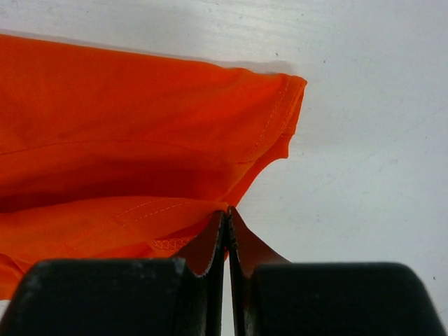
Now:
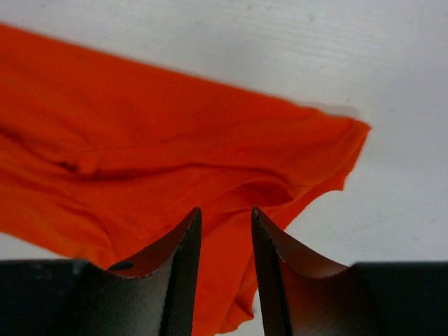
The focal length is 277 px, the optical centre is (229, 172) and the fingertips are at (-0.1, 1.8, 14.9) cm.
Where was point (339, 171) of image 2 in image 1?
[281, 137]
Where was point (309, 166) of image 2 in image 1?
[247, 136]
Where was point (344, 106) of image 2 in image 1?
[275, 61]
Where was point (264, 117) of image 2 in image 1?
[185, 87]
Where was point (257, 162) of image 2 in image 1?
[186, 143]
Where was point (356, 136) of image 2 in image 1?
[292, 93]
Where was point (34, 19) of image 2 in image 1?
out of view
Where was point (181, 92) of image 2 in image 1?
[73, 69]
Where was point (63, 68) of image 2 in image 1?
out of view
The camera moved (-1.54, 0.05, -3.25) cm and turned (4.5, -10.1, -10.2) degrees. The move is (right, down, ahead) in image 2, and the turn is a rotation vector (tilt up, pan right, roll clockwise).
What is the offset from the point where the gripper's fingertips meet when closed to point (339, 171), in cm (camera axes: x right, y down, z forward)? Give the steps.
In image 1: (281, 137)
Lens distortion: small
With the camera's turn undone = (281, 137) rotated by (-4.5, 10.1, 10.2) degrees = (337, 172)
Disparity in x = 337 - 339 = -2 px, too small to triangulate
Depth by eye ≈ 22.4 cm
Right of the camera = (x - centre x) * depth / focal length = (339 - 229) * 22.4 / 277 = 8.9 cm
Down from the camera = (y - centre y) * depth / focal length = (171 - 172) * 22.4 / 277 = -0.1 cm
Offset = (right, down, depth) - fingertips = (8.9, -0.1, 22.4) - (-0.1, 1.8, 14.9) = (9.0, -1.9, 7.5) cm
Is that point where the fingertips would close? no
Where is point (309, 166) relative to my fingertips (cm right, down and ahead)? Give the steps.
In image 1: (247, 136)
Lens distortion: small
With the camera's turn undone = (247, 136) rotated by (-4.5, 10.1, 10.2) degrees = (301, 165)
Disparity in x = 301 - 309 = -8 px, too small to triangulate
Depth by eye ≈ 22.0 cm
Right of the camera = (x - centre x) * depth / focal length = (309 - 229) * 22.0 / 277 = 6.4 cm
Down from the camera = (y - centre y) * depth / focal length = (166 - 172) * 22.0 / 277 = -0.5 cm
Offset = (right, down, depth) - fingertips = (6.4, -0.5, 22.0) - (-0.1, 1.8, 14.9) = (6.5, -2.3, 7.1) cm
Is that point where the fingertips would close? no
